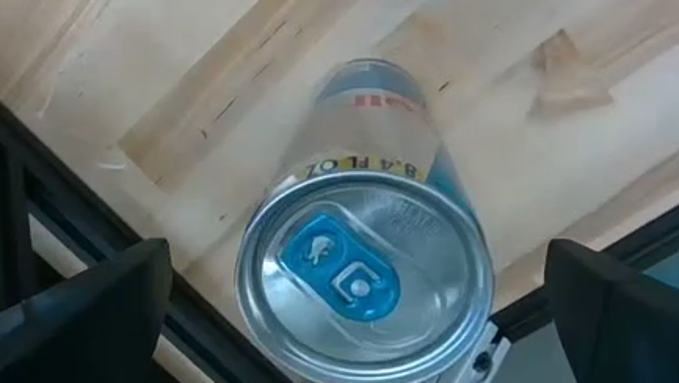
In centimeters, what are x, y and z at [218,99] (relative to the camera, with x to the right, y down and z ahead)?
(-5.4, -4.1, 22.0)

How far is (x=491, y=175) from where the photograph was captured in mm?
225

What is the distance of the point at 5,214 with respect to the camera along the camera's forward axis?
19.8cm

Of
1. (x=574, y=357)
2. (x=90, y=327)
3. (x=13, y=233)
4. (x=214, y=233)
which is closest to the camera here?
(x=90, y=327)

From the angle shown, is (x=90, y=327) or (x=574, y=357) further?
(x=574, y=357)

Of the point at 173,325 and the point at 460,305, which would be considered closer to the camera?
the point at 460,305

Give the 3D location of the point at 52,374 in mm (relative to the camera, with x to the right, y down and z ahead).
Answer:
(-37, 24, 63)

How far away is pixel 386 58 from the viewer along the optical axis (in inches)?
8.18

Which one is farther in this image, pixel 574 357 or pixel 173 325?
pixel 173 325

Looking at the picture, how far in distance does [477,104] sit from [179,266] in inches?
6.41

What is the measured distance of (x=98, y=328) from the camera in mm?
74

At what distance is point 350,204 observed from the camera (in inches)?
3.67

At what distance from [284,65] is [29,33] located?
11.6 centimetres

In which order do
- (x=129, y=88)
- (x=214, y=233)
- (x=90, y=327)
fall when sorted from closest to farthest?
(x=90, y=327), (x=129, y=88), (x=214, y=233)

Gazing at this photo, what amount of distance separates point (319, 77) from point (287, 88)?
0.014 metres

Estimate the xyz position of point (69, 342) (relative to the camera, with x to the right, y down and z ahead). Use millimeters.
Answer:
(-36, 20, 67)

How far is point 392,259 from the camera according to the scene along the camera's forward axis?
3.79 inches

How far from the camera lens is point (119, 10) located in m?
0.208

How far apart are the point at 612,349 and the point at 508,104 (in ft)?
0.469

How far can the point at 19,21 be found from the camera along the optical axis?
0.212 m

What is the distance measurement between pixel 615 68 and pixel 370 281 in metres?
0.162

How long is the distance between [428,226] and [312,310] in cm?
2.9

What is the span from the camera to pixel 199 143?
229 mm
